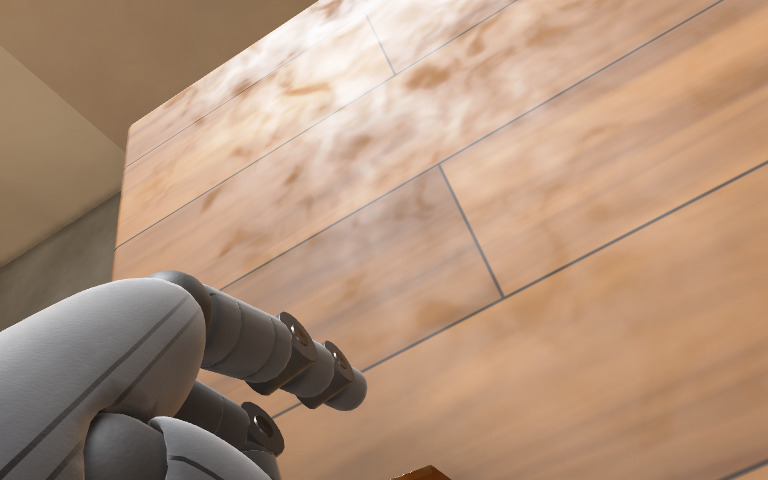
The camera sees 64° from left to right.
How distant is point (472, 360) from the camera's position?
0.234m

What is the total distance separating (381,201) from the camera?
31.0 cm

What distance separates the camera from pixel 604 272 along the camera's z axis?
0.229 metres

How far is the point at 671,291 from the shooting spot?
8.36 inches

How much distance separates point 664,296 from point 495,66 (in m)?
0.166

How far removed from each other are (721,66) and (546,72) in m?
0.079

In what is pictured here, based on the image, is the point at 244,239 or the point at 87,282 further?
the point at 87,282

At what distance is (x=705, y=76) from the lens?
0.258 m

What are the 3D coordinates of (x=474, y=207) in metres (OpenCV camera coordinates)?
(0.041, -0.015, 0.278)

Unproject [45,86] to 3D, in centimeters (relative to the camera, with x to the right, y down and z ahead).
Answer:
(-104.0, -47.2, 187.6)

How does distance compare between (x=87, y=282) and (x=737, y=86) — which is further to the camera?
(x=87, y=282)

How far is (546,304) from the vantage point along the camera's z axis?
9.16 inches

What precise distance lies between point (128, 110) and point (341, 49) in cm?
179.2

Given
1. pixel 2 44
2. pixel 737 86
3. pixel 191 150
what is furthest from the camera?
pixel 2 44

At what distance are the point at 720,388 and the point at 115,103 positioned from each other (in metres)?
2.081

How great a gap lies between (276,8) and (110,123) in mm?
671

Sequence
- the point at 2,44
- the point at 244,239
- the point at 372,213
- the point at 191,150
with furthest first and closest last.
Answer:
the point at 2,44 → the point at 191,150 → the point at 244,239 → the point at 372,213

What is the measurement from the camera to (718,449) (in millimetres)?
179

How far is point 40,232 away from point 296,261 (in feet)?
7.467

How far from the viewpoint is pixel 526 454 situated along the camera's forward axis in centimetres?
20.4

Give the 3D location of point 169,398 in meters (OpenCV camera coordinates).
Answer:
(-0.036, 0.026, 0.101)

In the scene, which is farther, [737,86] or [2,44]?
[2,44]

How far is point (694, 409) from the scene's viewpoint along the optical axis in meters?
0.188
